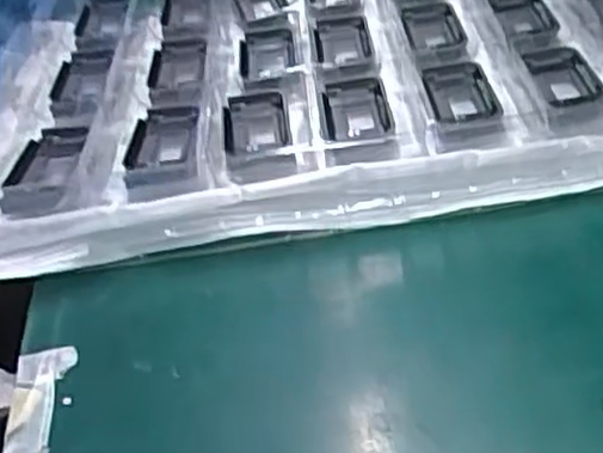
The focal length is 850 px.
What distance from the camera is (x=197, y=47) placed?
55.0cm

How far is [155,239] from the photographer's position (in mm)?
440

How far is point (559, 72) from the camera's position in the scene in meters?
0.48

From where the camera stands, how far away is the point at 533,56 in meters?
0.48

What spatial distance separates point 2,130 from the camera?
1.613 ft

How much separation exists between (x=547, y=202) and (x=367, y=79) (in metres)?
0.13

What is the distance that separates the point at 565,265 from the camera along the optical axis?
15.91 inches

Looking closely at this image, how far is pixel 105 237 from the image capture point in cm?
43.7

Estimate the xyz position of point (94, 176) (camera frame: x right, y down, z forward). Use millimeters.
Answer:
(-103, -25, 442)

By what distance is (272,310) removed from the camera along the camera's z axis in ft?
1.37

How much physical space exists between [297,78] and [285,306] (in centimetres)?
14.9

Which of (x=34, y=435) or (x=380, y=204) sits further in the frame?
(x=380, y=204)

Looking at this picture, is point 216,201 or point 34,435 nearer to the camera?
point 34,435

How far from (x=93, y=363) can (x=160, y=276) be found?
6.3 centimetres

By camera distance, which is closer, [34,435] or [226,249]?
[34,435]

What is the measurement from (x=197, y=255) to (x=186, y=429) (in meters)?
0.11

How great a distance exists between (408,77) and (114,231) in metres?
0.19

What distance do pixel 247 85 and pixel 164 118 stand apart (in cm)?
5.3

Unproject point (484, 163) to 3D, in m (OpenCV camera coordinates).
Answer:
(0.095, -0.033, 0.432)

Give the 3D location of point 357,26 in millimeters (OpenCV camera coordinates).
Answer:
(37, -130, 548)

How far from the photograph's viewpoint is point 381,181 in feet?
1.43
